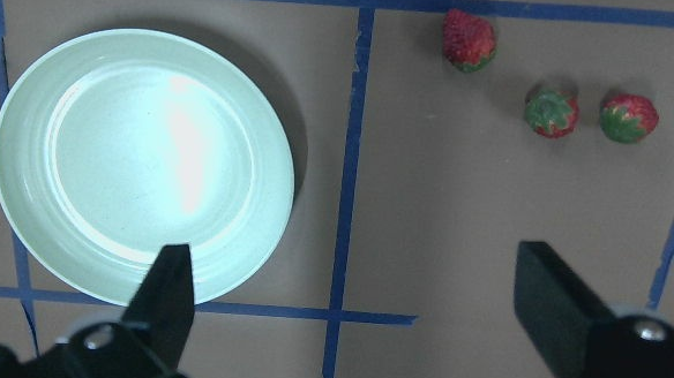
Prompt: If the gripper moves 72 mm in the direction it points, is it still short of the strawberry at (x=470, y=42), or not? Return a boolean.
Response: True

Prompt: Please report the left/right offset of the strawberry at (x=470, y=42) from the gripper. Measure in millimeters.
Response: Estimate: 77 mm right.

